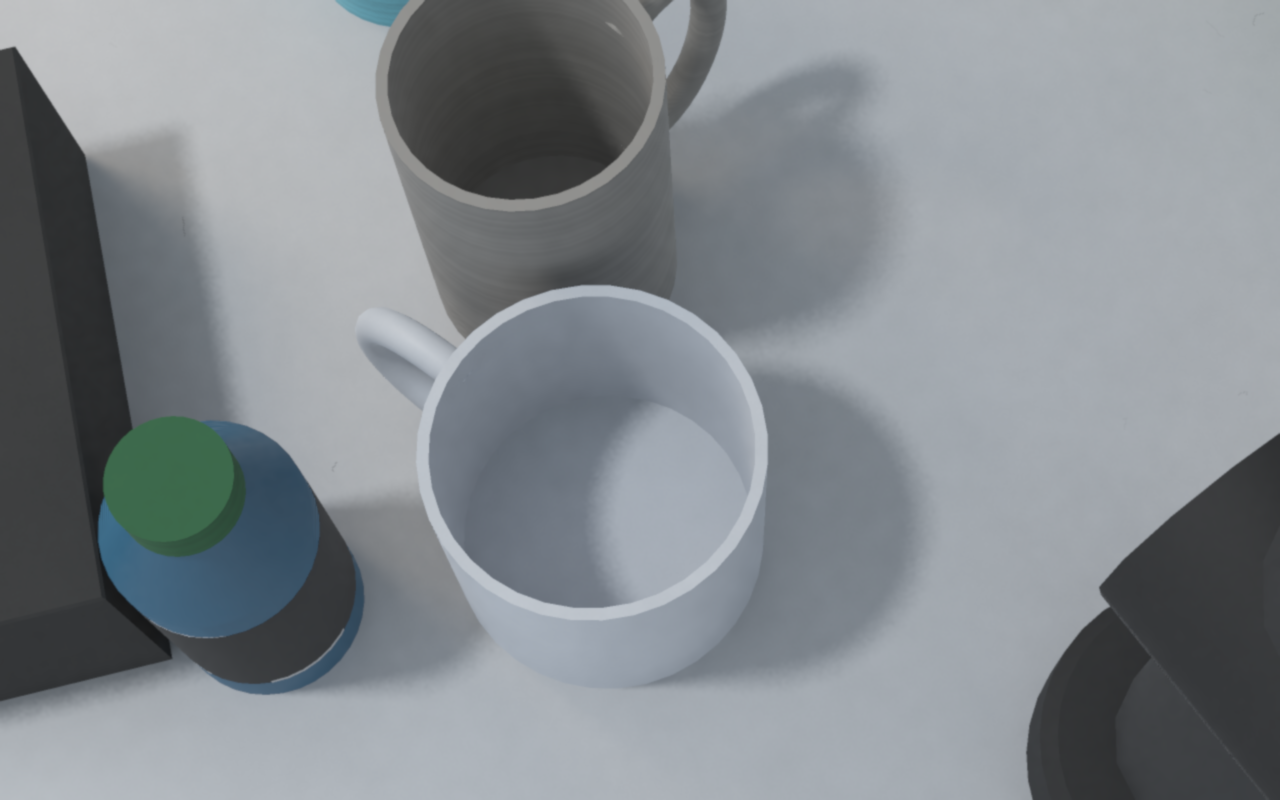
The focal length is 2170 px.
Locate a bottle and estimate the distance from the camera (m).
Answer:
[229,553], 0.508 m

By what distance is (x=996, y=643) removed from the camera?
0.594 metres

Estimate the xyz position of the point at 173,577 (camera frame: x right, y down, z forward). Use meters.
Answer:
(-0.109, 0.042, 0.510)

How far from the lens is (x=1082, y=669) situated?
55.5cm

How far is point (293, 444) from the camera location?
0.621 meters

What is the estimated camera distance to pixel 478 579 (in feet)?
1.716

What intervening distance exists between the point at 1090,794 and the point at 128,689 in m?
0.260

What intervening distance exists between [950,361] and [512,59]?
152mm

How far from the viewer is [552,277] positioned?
0.556 m

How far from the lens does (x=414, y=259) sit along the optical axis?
0.638m

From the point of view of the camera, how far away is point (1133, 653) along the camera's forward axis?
1.825 feet

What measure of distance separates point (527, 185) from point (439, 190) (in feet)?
0.404

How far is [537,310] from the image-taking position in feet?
1.798

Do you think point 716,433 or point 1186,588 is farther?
point 716,433

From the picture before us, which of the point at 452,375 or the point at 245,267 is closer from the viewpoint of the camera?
the point at 452,375

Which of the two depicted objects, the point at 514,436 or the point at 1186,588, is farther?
the point at 514,436

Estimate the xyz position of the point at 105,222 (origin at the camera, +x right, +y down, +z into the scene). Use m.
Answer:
(-0.159, -0.053, 0.646)

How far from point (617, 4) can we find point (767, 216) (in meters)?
0.117
